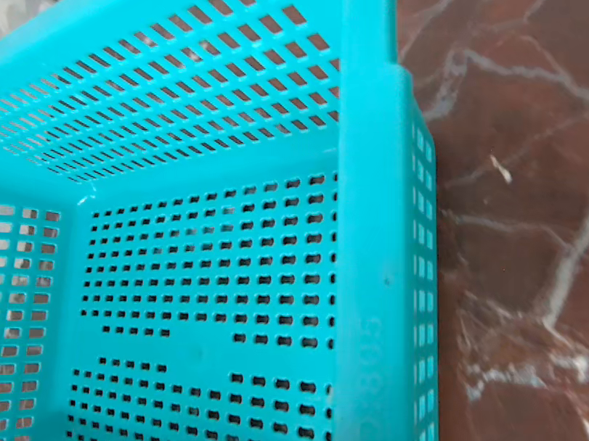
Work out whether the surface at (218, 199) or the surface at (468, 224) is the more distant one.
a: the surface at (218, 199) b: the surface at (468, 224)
a
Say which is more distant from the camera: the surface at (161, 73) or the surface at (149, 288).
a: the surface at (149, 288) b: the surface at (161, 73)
a
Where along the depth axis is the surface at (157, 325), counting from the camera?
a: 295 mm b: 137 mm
a
